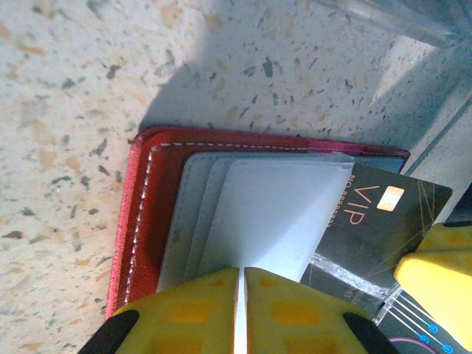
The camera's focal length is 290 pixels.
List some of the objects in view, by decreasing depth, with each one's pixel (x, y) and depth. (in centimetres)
- clear plastic container: [436, 23], 11.5 cm
- red leather card holder: [158, 156], 5.9 cm

